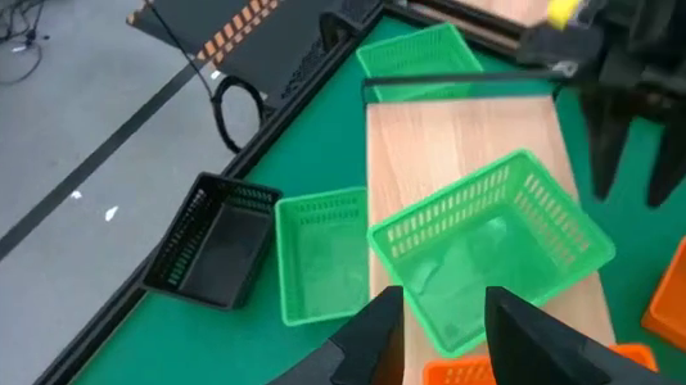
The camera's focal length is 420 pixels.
Would the gripper still be short of the green basket near (492, 249) after advancing 0.59m in the direction it points?
Answer:
No.
left or right of the gripper, the green basket near (492, 249)?
Answer:
Right.
